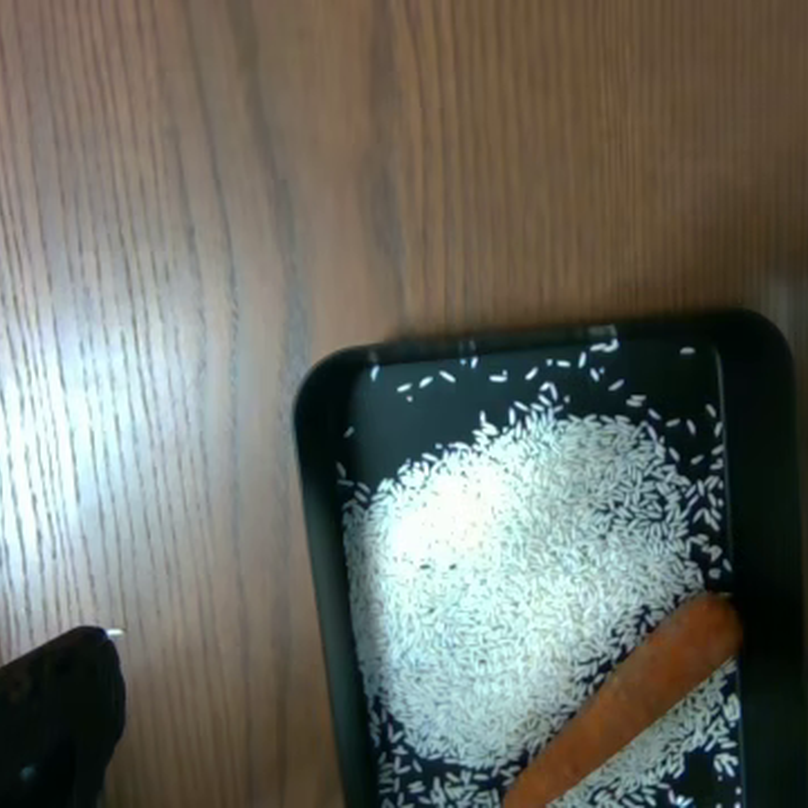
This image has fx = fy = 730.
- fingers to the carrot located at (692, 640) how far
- roughly 23.5 cm
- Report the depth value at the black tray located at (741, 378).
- roughly 30.5 cm
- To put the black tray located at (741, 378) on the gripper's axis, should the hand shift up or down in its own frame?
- down
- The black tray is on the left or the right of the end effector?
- right
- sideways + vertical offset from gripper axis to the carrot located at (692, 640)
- right 9.6 cm; down 14.7 cm
